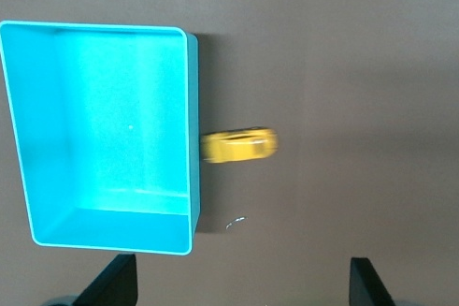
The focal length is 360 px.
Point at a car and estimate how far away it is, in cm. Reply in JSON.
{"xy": [239, 145], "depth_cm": 57.5}
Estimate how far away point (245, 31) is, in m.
0.534
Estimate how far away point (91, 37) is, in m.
0.548
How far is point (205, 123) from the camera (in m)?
0.578
